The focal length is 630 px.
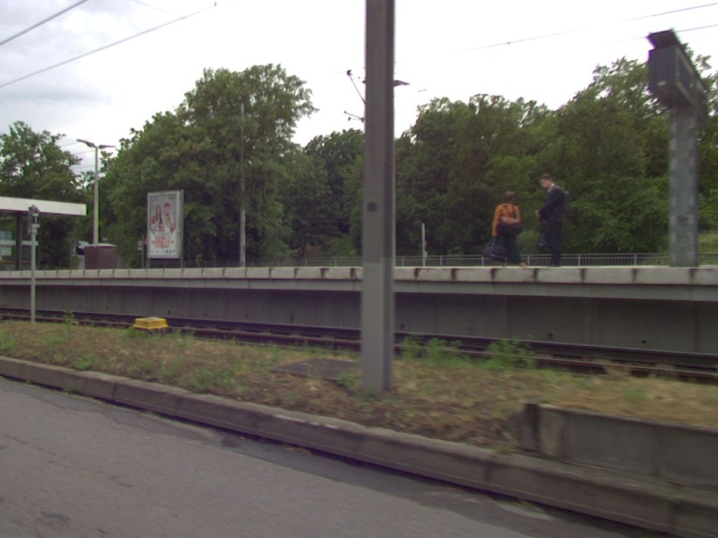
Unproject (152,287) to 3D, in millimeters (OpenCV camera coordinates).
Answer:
(-4659, 410, 13667)

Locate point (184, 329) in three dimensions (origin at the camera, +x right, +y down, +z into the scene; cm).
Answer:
(-279, 96, 977)

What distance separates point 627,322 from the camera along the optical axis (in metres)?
9.30

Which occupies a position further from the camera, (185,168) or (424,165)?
(424,165)

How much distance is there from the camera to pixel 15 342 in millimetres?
8093

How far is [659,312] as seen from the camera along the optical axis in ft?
29.8

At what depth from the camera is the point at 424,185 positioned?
186ft

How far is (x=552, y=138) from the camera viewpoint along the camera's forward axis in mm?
78654

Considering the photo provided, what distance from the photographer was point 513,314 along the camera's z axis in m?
10.1

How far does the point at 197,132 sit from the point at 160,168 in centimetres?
337

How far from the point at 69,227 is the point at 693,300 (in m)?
59.0

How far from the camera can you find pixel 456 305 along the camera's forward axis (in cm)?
1054

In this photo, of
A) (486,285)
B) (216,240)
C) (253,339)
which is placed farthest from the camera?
(216,240)

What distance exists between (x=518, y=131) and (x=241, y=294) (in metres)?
45.9

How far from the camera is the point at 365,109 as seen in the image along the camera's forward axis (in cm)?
555

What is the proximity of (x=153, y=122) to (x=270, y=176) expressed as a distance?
9576mm

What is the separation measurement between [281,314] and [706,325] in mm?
6873

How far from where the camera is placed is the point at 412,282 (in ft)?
33.7

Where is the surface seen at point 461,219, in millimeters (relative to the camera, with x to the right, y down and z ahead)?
(8372, -4087, 54326)

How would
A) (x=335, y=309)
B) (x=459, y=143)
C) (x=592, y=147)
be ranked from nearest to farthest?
(x=335, y=309) < (x=592, y=147) < (x=459, y=143)

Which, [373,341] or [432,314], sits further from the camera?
[432,314]

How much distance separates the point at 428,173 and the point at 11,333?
164 ft
